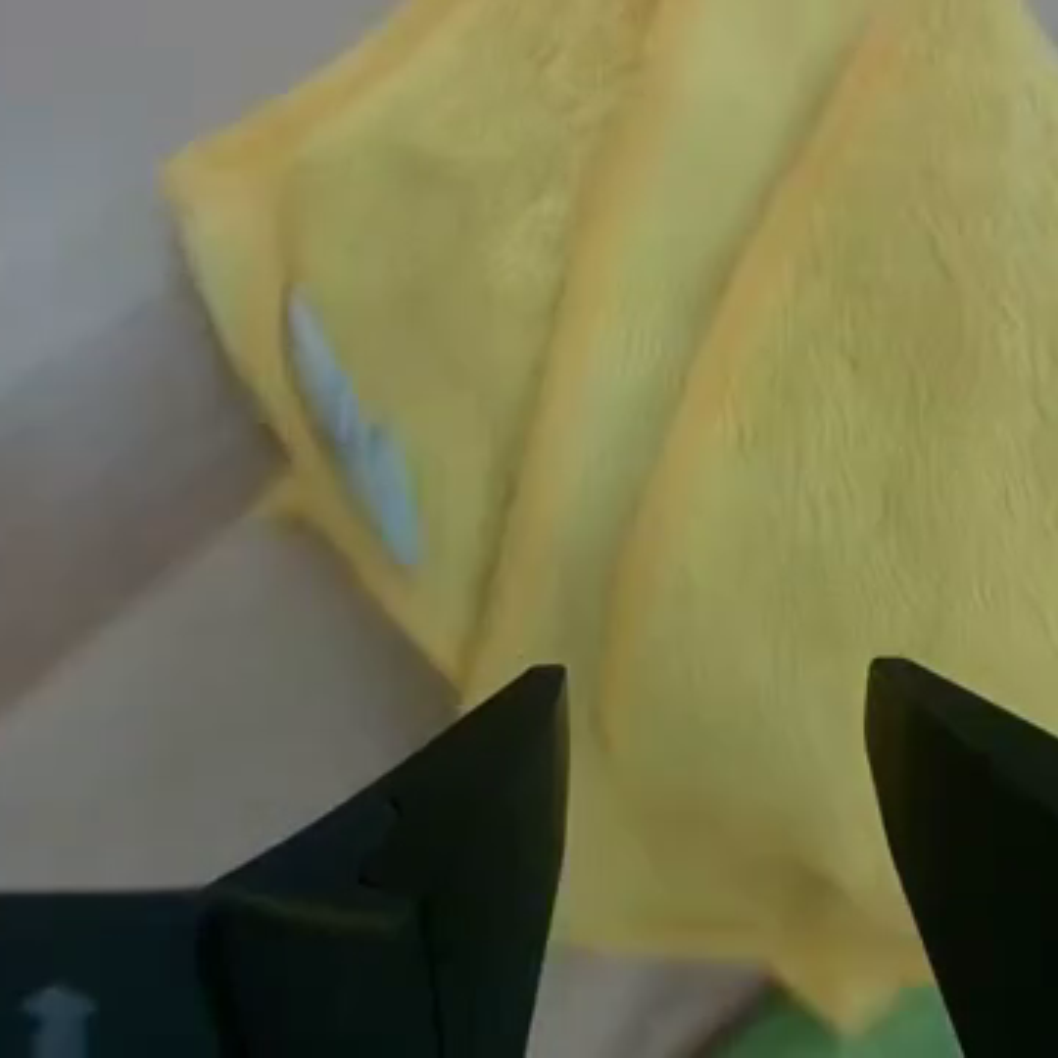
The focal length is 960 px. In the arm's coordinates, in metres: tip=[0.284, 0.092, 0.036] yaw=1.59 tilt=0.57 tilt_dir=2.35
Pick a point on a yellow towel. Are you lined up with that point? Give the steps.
Yellow towel: pixel (830, 386)
Where the gripper would land: (609, 679)
Error right in the picture ≈ 0.035 m
Error up in the picture ≈ 0.043 m
Picture right, in the arm's axes = (cos(yaw), sin(yaw)) = (cos(1.59), sin(1.59)) = (-0.019, 1.000)
Picture up, in the arm's axes = (-sin(yaw), cos(yaw)) = (-1.000, -0.019)
Move = error right × picture right + error up × picture up = 0.035 × (-0.019, 1.000) + 0.043 × (-1.000, -0.019) = (-0.044, 0.034) m
Goal = tip + move = (0.284, 0.092) + (-0.044, 0.034) = (0.240, 0.126) m
Distance to move = √((-0.044)² + 0.034²) = 0.056 m
Lined up (within 0.02 m)? 0.056 ≥ 0.02, so no
